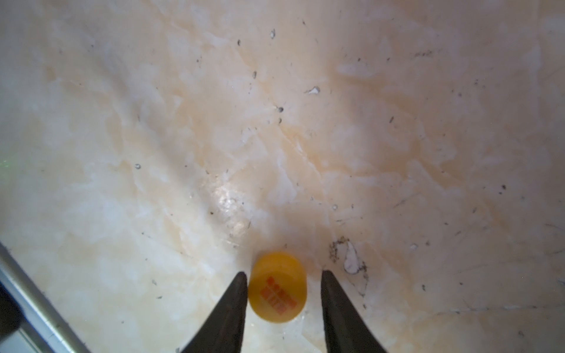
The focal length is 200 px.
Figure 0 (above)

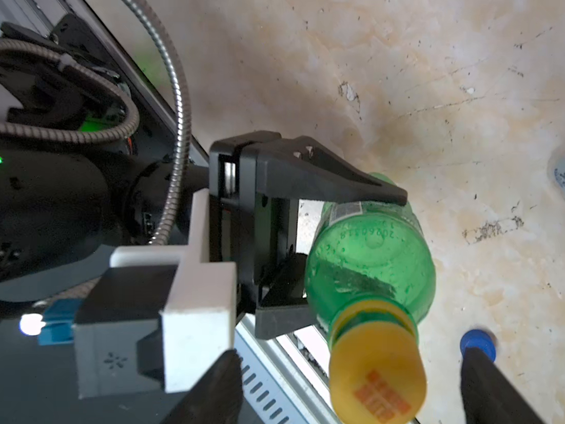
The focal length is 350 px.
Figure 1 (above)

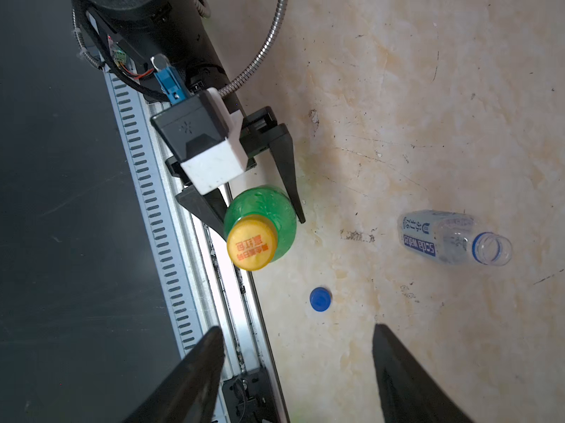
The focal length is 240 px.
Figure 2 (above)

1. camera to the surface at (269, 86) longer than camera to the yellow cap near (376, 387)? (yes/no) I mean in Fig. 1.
Yes
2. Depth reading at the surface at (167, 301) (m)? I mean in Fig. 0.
0.111 meters
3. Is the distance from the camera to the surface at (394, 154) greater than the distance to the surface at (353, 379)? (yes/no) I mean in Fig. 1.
Yes
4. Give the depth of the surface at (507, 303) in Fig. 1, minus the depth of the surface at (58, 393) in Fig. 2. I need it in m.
-0.075 meters
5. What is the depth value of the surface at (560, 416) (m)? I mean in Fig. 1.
0.306 meters
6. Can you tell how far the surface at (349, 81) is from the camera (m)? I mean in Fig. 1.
0.334 meters
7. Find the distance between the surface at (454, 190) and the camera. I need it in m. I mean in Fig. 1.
0.313 meters
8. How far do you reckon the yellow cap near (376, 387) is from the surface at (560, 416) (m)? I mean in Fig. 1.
0.357 meters
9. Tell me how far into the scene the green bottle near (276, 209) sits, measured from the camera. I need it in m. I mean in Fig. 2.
0.206 meters
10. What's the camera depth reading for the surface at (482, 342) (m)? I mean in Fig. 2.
0.383 meters
